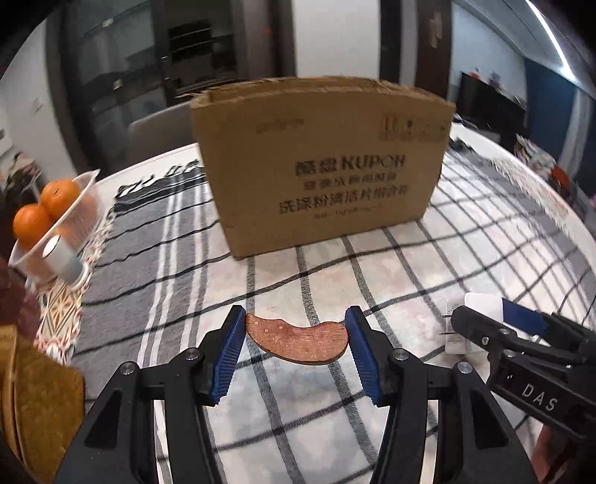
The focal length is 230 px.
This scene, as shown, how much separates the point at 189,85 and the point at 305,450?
357.3cm

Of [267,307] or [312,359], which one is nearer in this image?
[312,359]

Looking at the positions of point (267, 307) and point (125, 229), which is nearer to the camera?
point (267, 307)

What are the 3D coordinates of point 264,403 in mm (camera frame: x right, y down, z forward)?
(-22, 106, 136)

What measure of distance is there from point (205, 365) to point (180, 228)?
0.777ft

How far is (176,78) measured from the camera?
7.287 ft

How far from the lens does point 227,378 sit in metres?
0.079

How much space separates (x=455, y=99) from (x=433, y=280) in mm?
3466

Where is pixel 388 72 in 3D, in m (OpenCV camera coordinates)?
(1.237, -2.405, 2.135)

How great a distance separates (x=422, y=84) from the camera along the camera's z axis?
185.5cm

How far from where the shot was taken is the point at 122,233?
0.271m

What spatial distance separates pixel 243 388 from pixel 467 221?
33.2cm

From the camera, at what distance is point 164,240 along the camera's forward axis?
253 millimetres

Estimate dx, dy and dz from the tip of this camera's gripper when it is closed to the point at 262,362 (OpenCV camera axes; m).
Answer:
(-0.025, 0.048, 0.027)

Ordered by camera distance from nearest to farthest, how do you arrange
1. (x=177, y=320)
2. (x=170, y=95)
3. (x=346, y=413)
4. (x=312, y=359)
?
(x=312, y=359)
(x=346, y=413)
(x=177, y=320)
(x=170, y=95)

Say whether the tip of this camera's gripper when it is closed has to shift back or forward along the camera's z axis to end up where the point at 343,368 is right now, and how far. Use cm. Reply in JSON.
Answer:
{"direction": "forward", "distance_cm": 2.1}

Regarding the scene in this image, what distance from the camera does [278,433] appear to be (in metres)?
0.120

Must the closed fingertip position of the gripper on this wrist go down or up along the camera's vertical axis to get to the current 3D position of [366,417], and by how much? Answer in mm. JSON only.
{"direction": "down", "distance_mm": 80}

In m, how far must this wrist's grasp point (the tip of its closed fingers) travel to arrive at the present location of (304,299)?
0.063

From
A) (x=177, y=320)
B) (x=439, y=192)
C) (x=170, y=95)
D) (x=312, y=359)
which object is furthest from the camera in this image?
(x=170, y=95)

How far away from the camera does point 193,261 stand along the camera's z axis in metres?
0.227

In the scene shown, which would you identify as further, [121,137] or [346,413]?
[121,137]

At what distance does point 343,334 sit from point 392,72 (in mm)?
3343

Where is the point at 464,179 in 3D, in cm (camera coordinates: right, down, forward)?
(32.4, -14.1, 33.3)

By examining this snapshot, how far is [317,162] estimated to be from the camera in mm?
165

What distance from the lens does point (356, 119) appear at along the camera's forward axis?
0.473 feet

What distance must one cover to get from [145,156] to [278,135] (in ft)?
1.809
